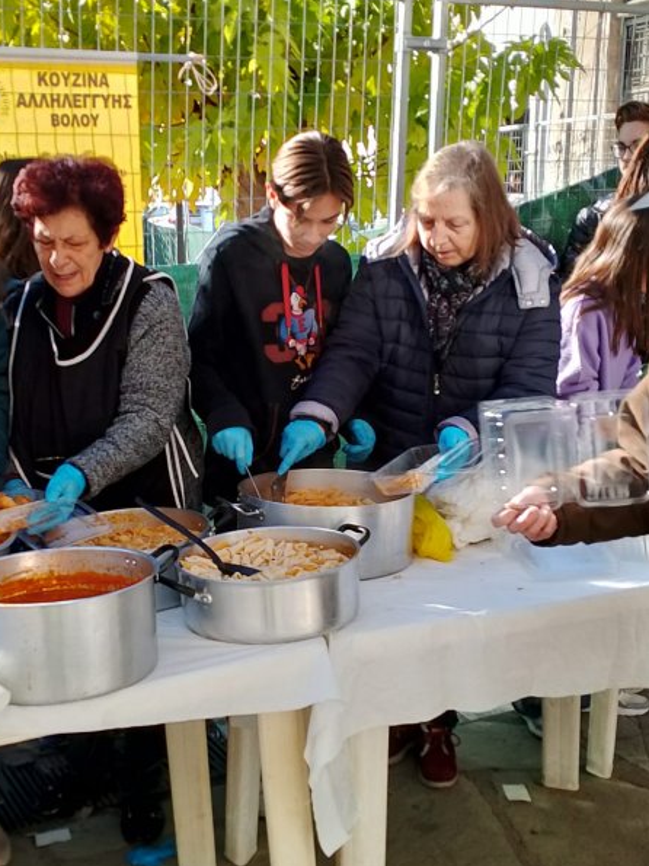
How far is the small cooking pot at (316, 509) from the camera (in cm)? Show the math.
Edges: (239, 484), (412, 559)
True size ≈ 40.4 cm
Apparent size = √((412 - 239)² + (559 - 484)²) = 189 px
Focal length ≈ 1070 px
Depth = focal length · true size / apparent size = 1070 · 40.4 / 189 = 228.7 cm
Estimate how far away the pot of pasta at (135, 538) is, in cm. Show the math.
Edges: (47, 534), (205, 534)
True size ≈ 33.8 cm
Apparent size = 205 - 47 = 158 px
Depth = focal length · true size / apparent size = 1070 · 33.8 / 158 = 228.9 cm
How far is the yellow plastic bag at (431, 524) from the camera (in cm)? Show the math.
Edges: (424, 496), (425, 559)
True size ≈ 14.2 cm
Apparent size = √((425 - 424)² + (559 - 496)²) = 63 px
Depth = focal length · true size / apparent size = 1070 · 14.2 / 63 = 241.2 cm
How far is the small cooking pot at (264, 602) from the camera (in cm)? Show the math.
Edges: (176, 585), (360, 582)
True size ≈ 33.5 cm
Apparent size = √((360 - 176)² + (585 - 582)²) = 184 px
Depth = focal length · true size / apparent size = 1070 · 33.5 / 184 = 194.8 cm
